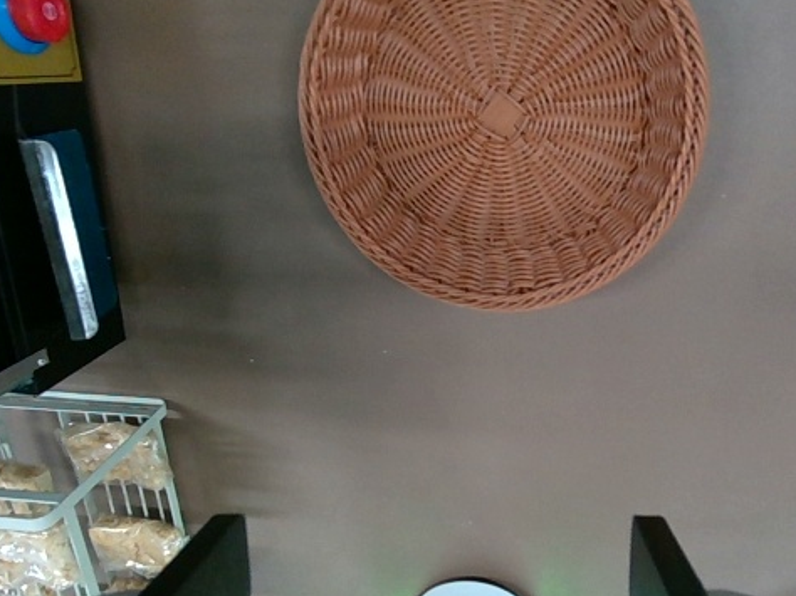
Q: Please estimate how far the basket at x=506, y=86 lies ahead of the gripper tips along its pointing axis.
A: 14.4in
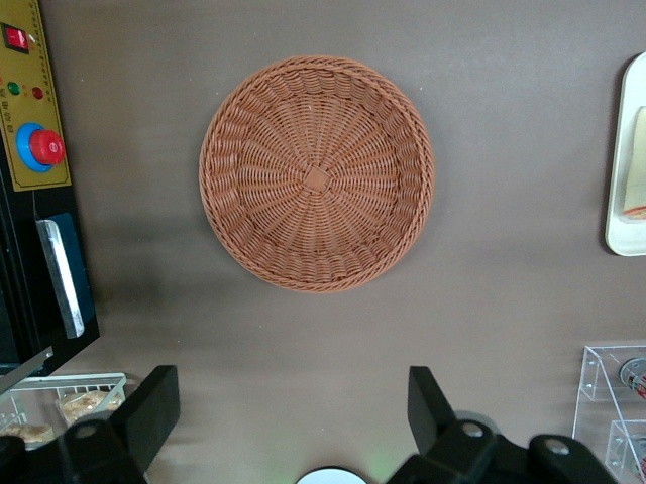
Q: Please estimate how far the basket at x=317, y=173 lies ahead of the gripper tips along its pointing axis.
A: 15.2in
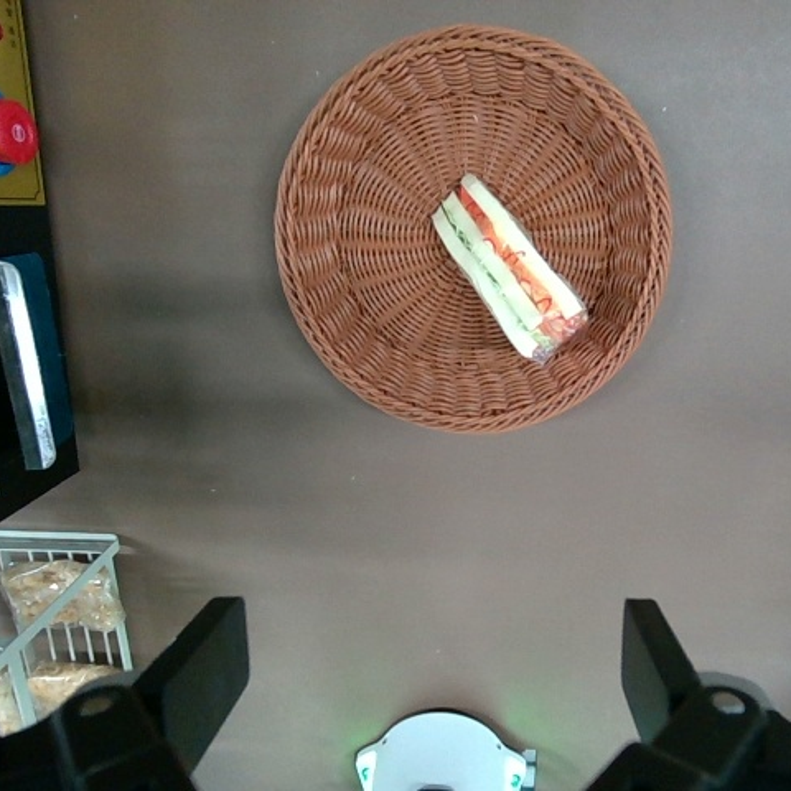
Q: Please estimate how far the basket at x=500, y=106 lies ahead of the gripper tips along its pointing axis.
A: 14.2in
